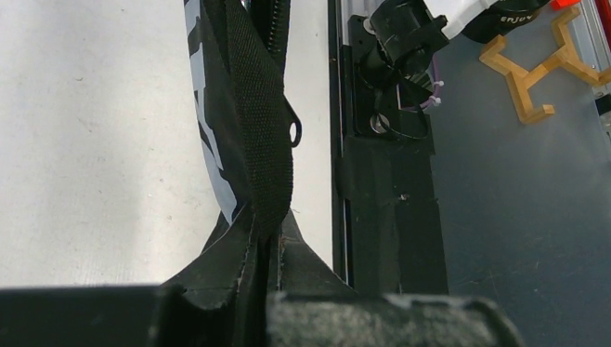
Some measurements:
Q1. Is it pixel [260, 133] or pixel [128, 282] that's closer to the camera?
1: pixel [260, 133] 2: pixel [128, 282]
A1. 1

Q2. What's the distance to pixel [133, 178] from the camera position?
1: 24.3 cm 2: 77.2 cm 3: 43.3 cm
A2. 3

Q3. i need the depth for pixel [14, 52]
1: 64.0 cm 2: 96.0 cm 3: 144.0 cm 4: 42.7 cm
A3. 4

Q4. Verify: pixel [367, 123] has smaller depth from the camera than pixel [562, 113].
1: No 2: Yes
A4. 2

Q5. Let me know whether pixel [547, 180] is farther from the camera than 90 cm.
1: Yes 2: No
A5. 2

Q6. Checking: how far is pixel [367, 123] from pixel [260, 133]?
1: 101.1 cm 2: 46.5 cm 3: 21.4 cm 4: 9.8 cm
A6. 2

